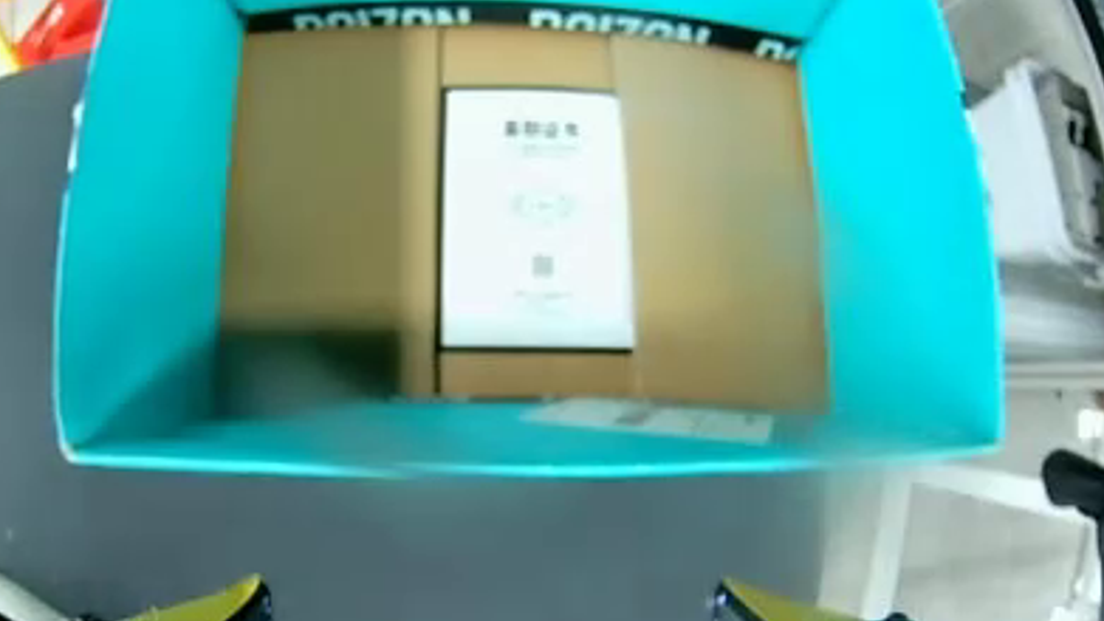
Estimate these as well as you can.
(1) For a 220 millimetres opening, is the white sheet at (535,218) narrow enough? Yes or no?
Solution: Yes
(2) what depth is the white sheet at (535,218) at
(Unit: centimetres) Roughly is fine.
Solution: Maybe 35 centimetres.
